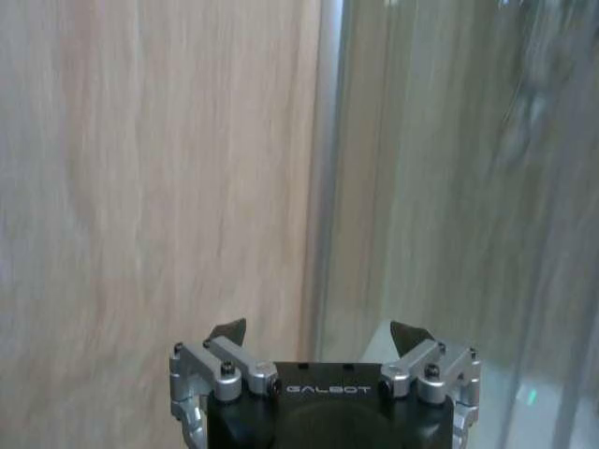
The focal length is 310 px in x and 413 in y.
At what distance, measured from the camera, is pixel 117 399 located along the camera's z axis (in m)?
0.331

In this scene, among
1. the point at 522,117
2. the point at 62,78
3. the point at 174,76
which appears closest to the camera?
the point at 62,78

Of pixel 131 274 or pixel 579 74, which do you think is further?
pixel 579 74

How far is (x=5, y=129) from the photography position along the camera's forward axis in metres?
0.221

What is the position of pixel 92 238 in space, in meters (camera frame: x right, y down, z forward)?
(-0.200, 0.009, 0.286)

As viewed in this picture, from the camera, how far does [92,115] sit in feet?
0.866

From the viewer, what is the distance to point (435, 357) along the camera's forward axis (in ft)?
0.491

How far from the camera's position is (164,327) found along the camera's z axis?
36.7 centimetres

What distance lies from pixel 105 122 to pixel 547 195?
22.92 inches

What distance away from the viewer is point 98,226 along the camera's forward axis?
28.9 cm

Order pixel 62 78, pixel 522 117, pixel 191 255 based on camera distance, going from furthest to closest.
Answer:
pixel 522 117
pixel 191 255
pixel 62 78

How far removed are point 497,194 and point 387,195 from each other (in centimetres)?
17.5

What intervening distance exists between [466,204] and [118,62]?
50.7 centimetres

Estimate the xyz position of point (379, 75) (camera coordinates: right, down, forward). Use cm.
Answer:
(13.9, -20.7, 55.3)

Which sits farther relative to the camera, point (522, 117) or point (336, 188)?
point (336, 188)

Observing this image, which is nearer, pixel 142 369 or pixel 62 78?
pixel 62 78

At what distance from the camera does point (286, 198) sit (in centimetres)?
53.6

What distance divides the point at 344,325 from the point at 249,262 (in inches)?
9.98

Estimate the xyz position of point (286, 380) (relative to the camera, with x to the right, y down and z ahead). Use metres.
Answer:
(-0.007, 0.052, 0.138)

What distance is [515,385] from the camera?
0.494 m

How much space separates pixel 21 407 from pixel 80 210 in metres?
0.134

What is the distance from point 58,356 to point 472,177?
57.3cm

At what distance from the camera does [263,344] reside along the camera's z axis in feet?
1.803
